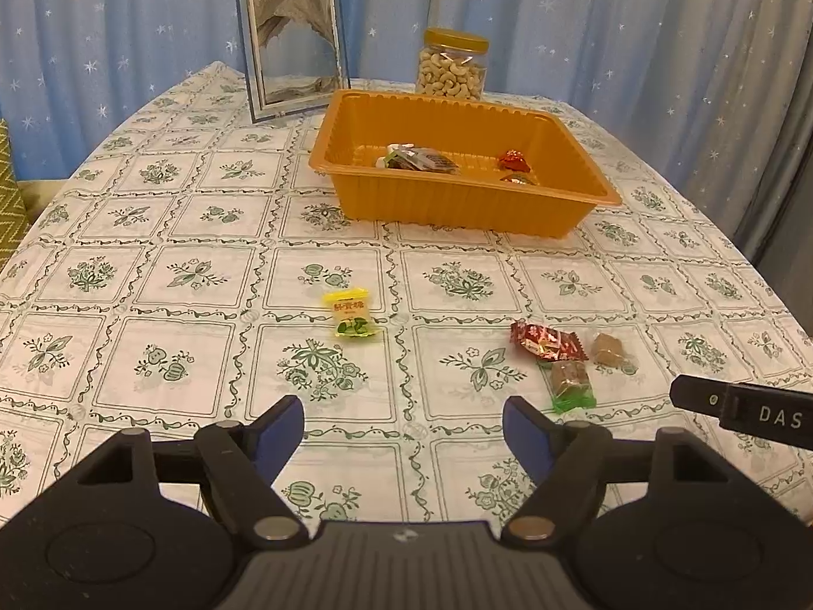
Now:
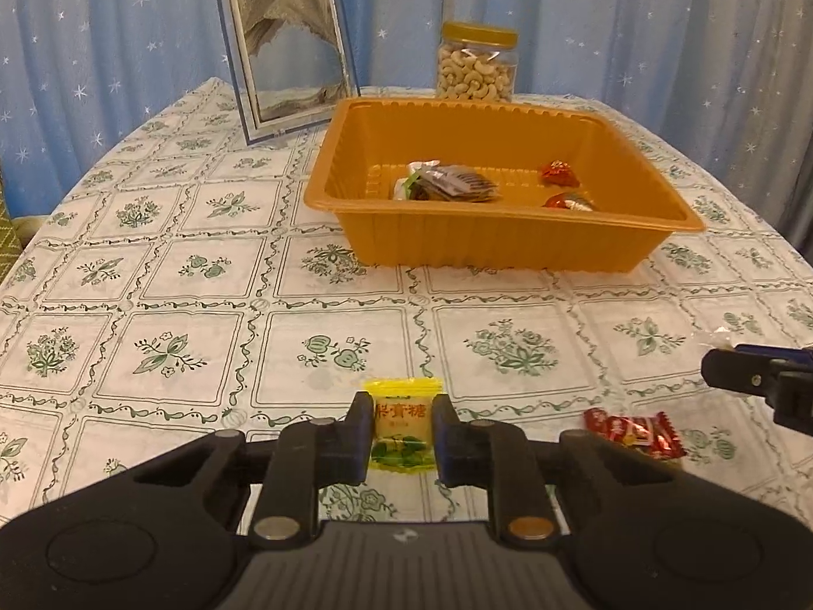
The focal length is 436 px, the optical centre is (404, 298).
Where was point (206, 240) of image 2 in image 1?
[222, 195]
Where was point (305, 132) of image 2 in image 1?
[301, 116]
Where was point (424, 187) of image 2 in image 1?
[400, 163]
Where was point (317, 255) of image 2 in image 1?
[312, 211]
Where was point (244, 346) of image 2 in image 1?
[257, 269]
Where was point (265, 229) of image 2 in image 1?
[270, 189]
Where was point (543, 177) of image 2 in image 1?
[499, 162]
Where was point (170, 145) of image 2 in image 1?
[181, 119]
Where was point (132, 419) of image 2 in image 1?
[167, 317]
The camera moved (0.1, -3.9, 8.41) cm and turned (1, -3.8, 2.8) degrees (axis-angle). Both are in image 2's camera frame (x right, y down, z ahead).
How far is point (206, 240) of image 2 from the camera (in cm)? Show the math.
In image 1: (222, 195)
Lens distortion: too large to triangulate
Depth by eye ≈ 31.6 cm
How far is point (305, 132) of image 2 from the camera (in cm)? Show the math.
In image 1: (301, 116)
Lens distortion: too large to triangulate
Depth by eye ≈ 48.5 cm
